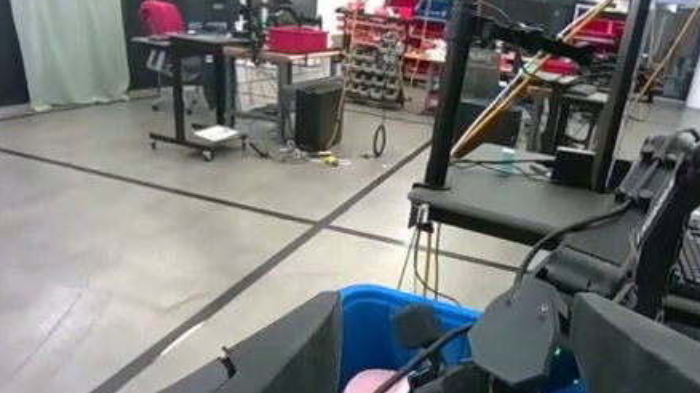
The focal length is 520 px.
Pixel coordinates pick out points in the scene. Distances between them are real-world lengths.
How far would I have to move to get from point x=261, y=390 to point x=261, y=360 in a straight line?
approx 1.0 cm
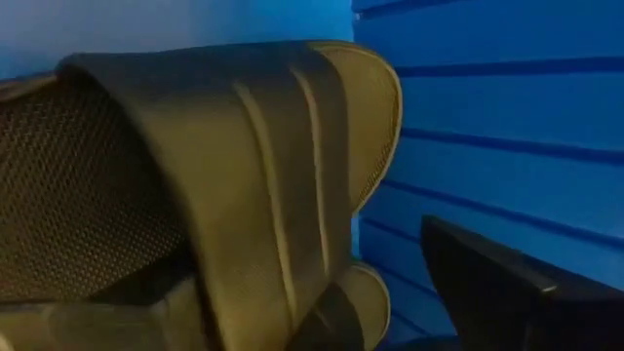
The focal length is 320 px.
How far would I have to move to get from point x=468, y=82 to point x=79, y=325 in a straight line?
approx 15.5 cm
